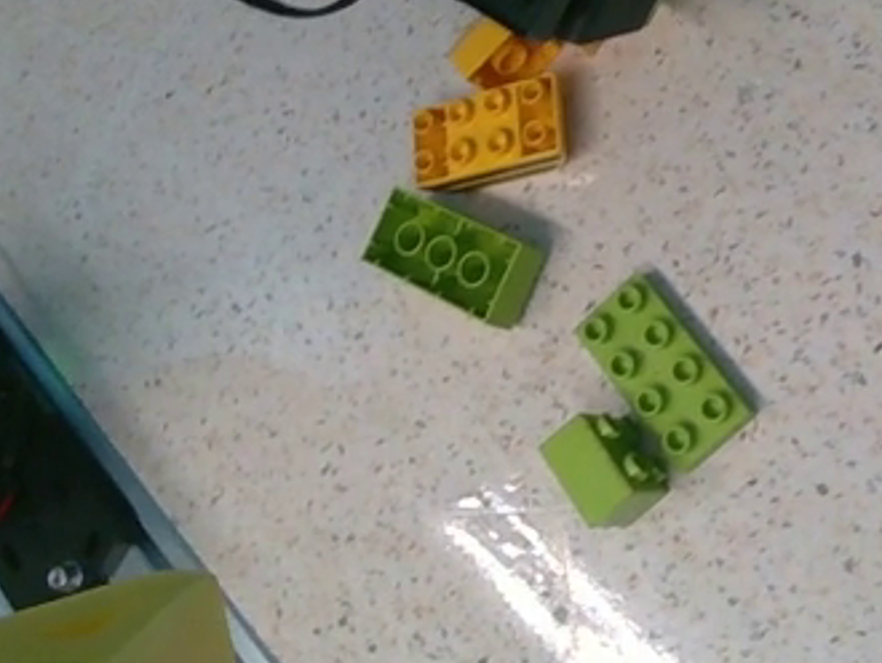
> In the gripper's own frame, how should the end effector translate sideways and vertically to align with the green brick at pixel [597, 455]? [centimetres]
You'd move 0.2 centimetres to the left and 13.8 centimetres down.
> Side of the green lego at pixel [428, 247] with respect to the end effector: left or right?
It's left for the green lego at pixel [428, 247].
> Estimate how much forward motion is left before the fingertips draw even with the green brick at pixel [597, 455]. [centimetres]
19.8 centimetres from the fingertips.
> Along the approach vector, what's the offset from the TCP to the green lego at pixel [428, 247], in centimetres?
Looks like 27.9 centimetres.
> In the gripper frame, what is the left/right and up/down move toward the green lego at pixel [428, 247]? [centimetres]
The alignment correction needed for the green lego at pixel [428, 247] in the end effector's frame is 6.5 centimetres to the left and 10.5 centimetres down.
